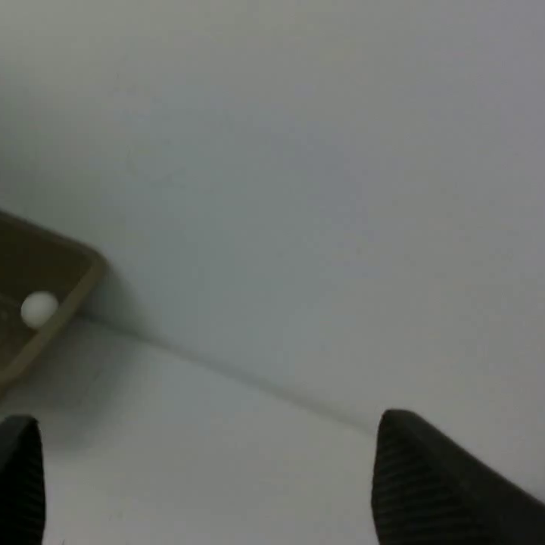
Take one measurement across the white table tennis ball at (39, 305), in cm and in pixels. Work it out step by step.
Real span ≈ 3.9 cm
Edges: (23, 322), (52, 293)
Span in the image = √((52 − 23)² + (322 − 293)²) = 41 px
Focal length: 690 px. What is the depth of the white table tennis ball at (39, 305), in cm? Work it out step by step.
Depth = focal length × real span ÷ span in the image = 690 × 3.9 ÷ 41 = 65.6 cm
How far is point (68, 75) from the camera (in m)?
0.608
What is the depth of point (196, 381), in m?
0.708
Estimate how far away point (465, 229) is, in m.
0.582
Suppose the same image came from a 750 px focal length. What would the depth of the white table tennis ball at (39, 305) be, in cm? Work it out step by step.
Depth = focal length × real span ÷ span in the image = 750 × 3.9 ÷ 41 = 71.3 cm
